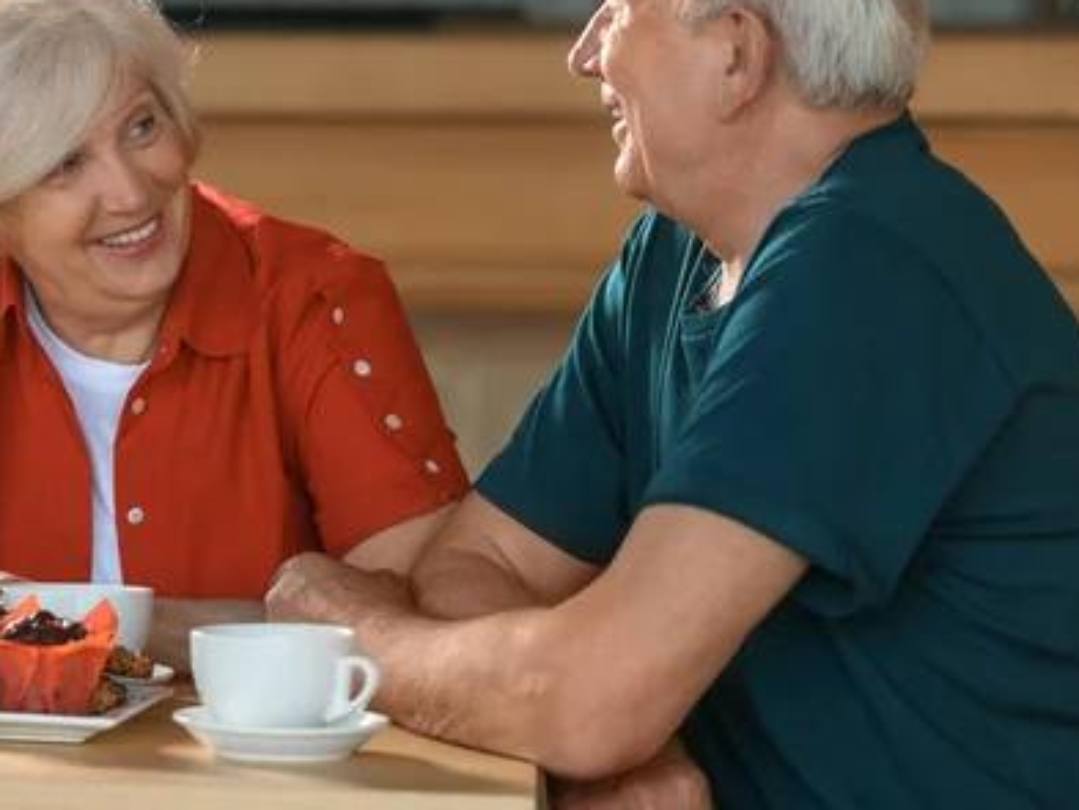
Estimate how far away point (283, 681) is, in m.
3.019
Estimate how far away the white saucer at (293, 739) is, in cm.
301.7
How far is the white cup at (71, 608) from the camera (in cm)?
326.0
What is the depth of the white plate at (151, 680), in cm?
329.2
